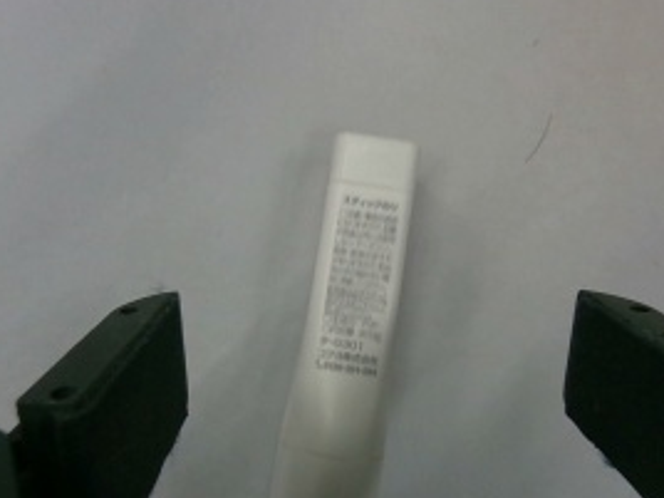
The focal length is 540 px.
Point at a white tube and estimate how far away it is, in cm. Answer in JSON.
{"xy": [343, 348], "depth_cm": 11.5}
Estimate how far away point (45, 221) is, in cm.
13.5
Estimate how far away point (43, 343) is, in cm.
13.3
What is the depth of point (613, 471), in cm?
13.7
